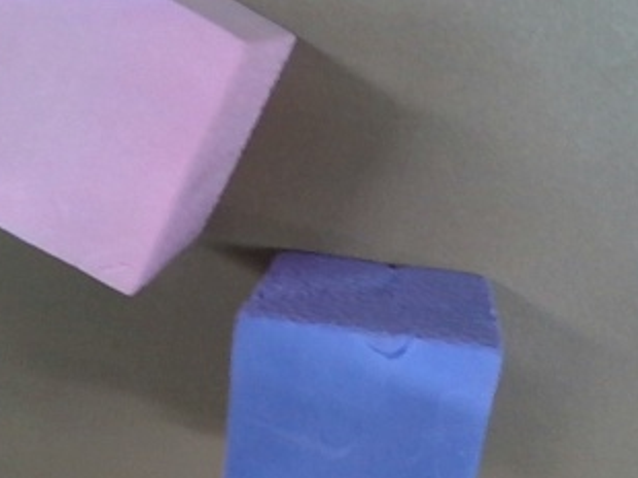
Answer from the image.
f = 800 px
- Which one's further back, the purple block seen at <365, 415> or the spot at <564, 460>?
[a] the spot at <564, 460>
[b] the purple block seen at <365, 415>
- [a]
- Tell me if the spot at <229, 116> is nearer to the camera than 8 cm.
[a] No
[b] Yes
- [a]
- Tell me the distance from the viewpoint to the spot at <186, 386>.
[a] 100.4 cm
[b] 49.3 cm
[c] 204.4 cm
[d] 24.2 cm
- [d]
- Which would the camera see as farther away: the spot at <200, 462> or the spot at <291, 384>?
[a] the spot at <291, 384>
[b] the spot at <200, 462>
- [b]
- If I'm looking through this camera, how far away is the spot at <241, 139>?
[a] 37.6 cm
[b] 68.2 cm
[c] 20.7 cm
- [c]
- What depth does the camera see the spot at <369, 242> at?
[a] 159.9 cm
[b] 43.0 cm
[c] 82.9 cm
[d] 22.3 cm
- [d]
